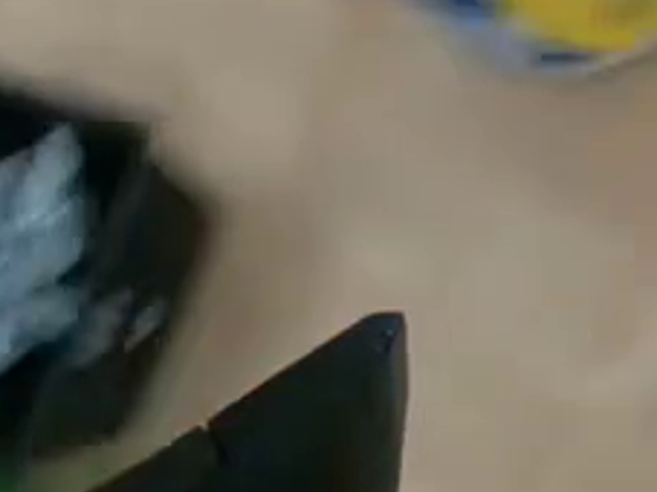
does the camera sit more than 200 mm from point (15, 464)
True or false?
Answer: True.
Out of point (206, 24) and point (580, 21), which is closer in?
Answer: Point (580, 21), by the look of it.
In three-dimensional space, how far apart are point (577, 314) and point (311, 160)? A rough figure will do.
Answer: Looks like 106 mm.
